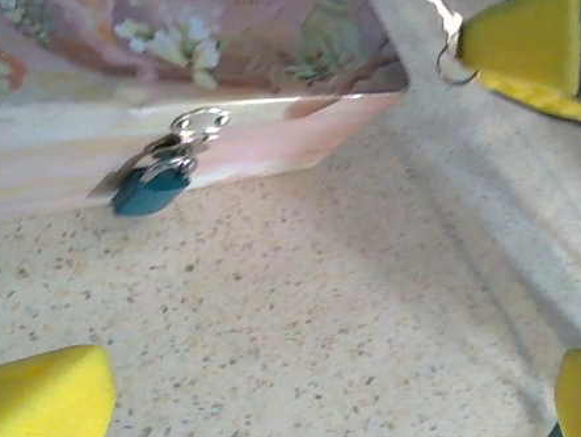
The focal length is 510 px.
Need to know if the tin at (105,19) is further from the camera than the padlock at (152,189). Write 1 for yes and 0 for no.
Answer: 0
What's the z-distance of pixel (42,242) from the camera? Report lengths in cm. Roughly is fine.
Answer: 21 cm
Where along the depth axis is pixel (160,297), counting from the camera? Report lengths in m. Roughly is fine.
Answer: 0.23 m
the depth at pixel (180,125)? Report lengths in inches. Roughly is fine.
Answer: 7 in
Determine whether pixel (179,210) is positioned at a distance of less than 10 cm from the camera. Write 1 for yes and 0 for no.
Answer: 0
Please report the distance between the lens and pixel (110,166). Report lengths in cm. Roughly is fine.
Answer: 19 cm
